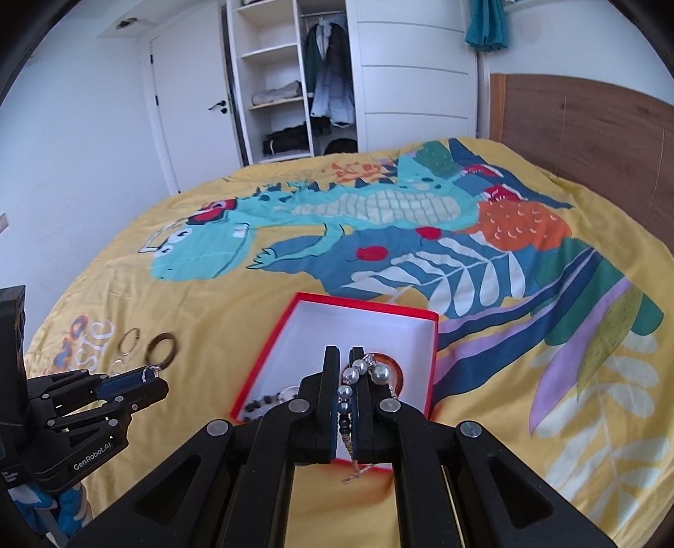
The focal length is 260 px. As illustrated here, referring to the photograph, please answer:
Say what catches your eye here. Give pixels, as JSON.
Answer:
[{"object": "pearl necklace", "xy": [351, 380]}]

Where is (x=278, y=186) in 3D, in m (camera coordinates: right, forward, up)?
(-0.204, 0.857, 0.303)

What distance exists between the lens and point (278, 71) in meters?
1.525

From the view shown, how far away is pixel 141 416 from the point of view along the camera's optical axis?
26.3 centimetres

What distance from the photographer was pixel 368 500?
184mm

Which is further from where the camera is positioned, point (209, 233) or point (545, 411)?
point (209, 233)

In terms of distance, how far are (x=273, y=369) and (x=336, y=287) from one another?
6.73 inches

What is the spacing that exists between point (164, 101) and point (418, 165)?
2253 mm

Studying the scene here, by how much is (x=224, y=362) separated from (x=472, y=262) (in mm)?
451

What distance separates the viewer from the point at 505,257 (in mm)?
420

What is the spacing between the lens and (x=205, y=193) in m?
1.031

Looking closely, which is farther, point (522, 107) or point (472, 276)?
point (522, 107)

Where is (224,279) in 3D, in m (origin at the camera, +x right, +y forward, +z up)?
(-0.226, 0.492, -0.010)

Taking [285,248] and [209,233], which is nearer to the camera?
[285,248]

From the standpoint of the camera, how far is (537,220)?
410 mm

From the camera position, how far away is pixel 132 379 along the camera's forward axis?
149mm

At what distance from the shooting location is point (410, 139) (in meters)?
1.348

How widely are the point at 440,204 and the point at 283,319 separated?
20.33 inches
